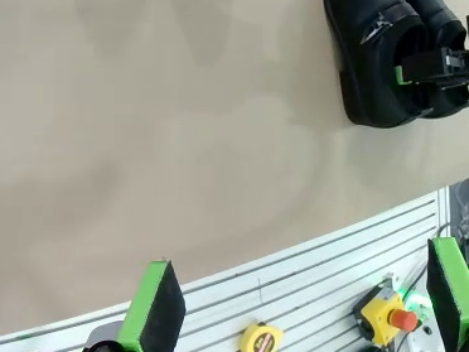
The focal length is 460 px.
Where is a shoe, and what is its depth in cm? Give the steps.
Pixel: (377, 29)
Edge pixels: (333, 30), (415, 13)
Size in the image = √((415 - 333)² + (30 - 13)²) = 84 px
Real size ≈ 10.2 cm
Depth = focal length × real size / size in the image = 460 × 10.2 / 84 = 55.9 cm
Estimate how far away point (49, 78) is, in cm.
34.3
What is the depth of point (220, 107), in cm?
45.5
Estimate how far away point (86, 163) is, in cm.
36.6
